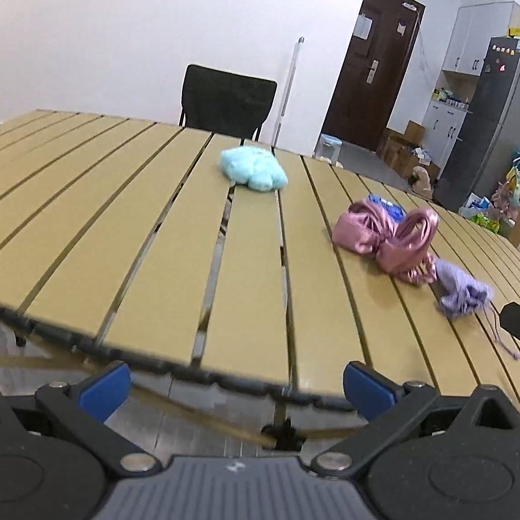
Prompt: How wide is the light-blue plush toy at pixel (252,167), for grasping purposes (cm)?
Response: 9.6 cm

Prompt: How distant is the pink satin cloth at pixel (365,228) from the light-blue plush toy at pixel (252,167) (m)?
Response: 0.173 m

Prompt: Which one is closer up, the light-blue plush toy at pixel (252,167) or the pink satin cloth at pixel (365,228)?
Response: the pink satin cloth

